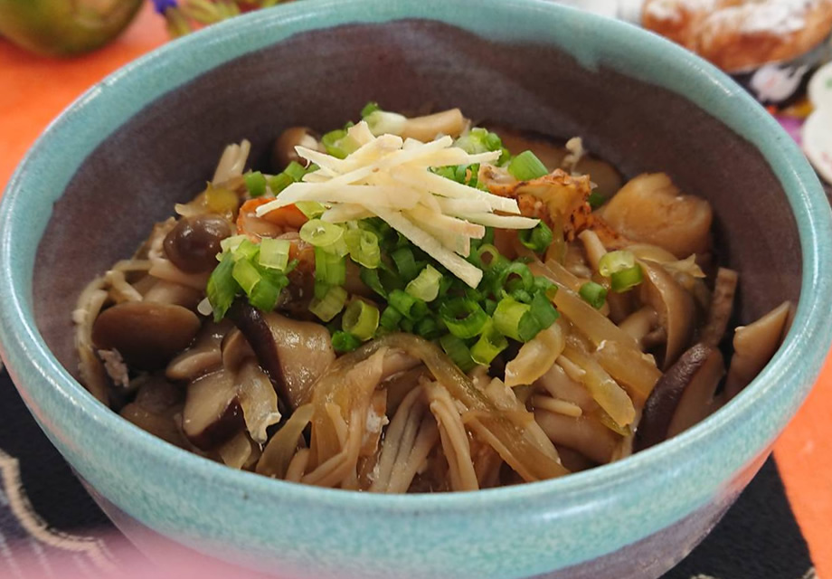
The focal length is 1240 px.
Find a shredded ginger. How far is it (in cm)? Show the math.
Position in the image: (406, 194)
Edges: (297, 154), (536, 224)
Size in pixels = sqrt((536 - 297)^2 + (224 - 154)^2) = 249 px
True size: about 4.1 cm
Depth = focal length * true size / size in pixels = 1240 * 4.1 / 249 = 20.4 cm
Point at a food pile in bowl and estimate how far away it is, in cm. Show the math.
Position in the image: (420, 309)
Edges: (73, 315), (789, 304)
Size in pixels = sqrt((789 - 73)^2 + (315 - 304)^2) = 716 px
True size: about 12.1 cm
Depth = focal length * true size / size in pixels = 1240 * 12.1 / 716 = 21.0 cm
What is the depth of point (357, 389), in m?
0.20
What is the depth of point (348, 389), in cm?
20.1
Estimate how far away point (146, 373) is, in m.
0.23
